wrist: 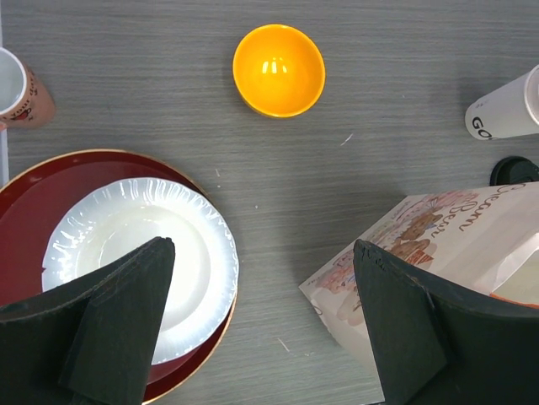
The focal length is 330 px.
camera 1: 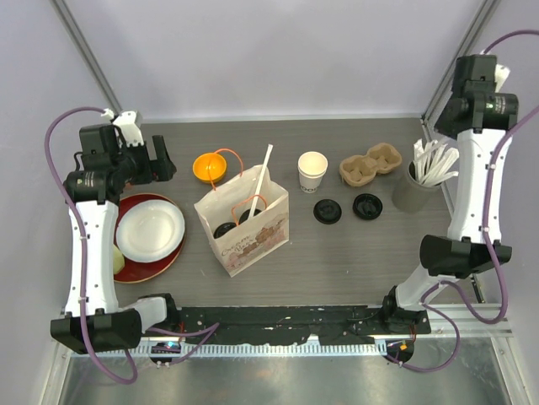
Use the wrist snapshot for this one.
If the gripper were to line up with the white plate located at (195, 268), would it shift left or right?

left

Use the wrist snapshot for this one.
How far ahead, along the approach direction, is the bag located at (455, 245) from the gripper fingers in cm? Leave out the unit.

6.1

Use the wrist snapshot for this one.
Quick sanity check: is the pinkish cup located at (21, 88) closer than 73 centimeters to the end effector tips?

Yes

